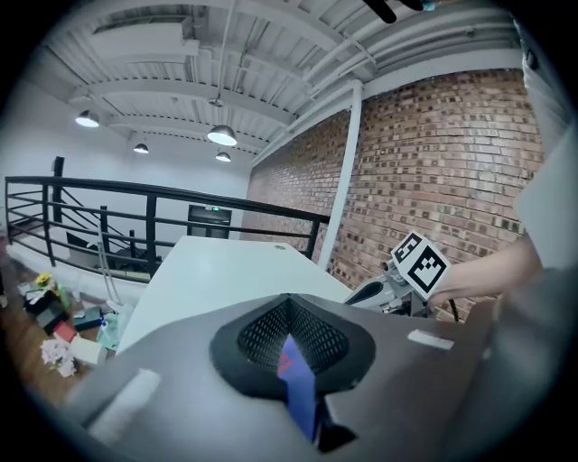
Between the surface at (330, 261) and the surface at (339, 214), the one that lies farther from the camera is the surface at (330, 261).
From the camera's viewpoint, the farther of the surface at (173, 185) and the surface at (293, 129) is the surface at (173, 185).
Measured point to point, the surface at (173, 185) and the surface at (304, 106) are 5.05 metres apart.
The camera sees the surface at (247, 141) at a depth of 3.88 metres.
